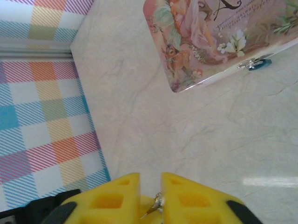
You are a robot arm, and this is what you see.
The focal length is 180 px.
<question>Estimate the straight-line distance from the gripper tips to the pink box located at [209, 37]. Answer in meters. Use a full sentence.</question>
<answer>The gap from the gripper tips to the pink box located at [209, 37] is around 0.230 m.</answer>
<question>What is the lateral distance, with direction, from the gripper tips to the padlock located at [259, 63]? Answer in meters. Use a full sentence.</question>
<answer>Seen from the wrist camera, the padlock located at [259, 63] is offset from the fingertips by 0.153 m right.</answer>
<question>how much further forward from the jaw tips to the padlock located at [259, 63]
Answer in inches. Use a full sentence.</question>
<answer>Moving straight along its axis, the tool tip reaches the level of the padlock located at [259, 63] after 7.3 in.</answer>
